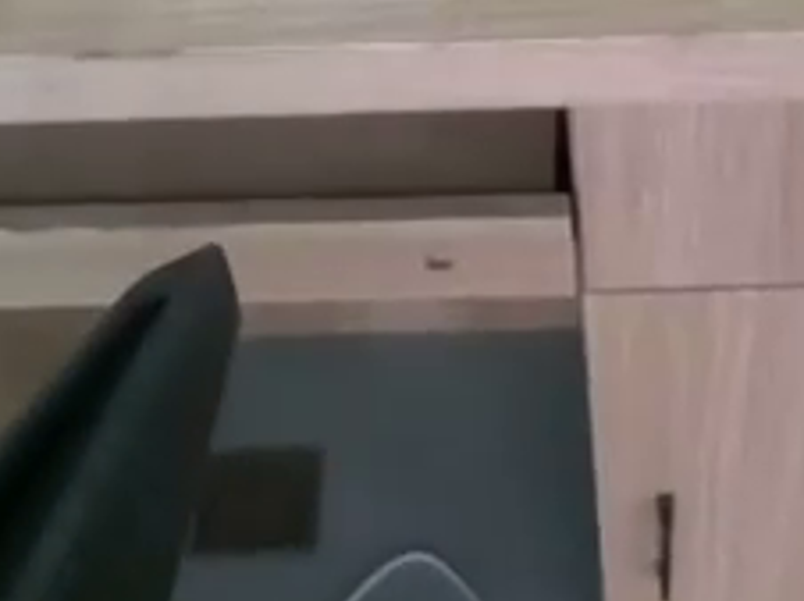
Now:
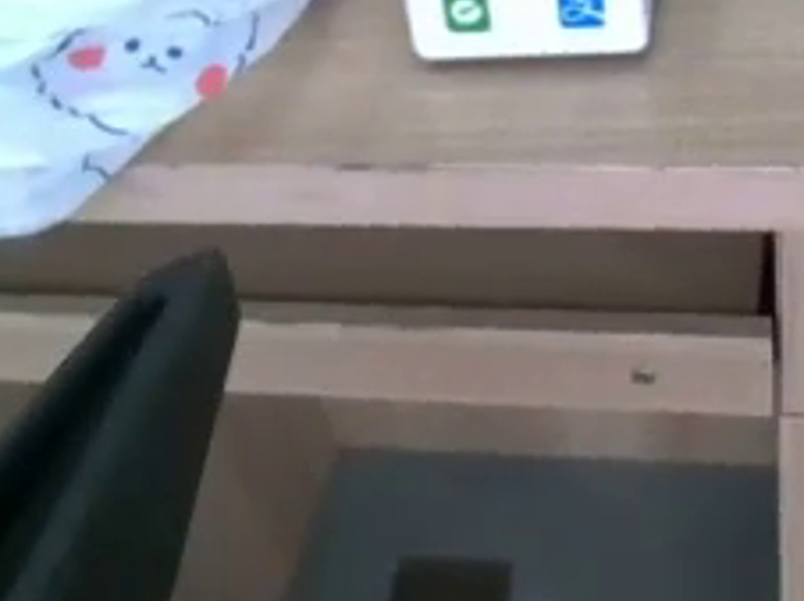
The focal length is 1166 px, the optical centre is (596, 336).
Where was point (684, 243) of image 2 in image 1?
[473, 122]
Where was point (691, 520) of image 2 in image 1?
[502, 390]
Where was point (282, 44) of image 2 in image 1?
out of view
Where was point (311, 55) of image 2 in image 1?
out of view
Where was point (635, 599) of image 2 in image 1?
[451, 473]
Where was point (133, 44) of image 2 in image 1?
out of view
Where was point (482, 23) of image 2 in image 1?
out of view
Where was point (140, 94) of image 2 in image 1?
out of view
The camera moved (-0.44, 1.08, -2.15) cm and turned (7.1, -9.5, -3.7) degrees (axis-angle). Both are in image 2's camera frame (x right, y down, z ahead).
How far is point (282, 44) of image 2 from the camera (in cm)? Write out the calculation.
Match in image 1: out of view, so can't triangulate
Depth ~ 48.1 cm
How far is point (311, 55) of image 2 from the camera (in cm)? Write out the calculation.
Match in image 1: out of view, so can't triangulate
Depth ~ 47.3 cm
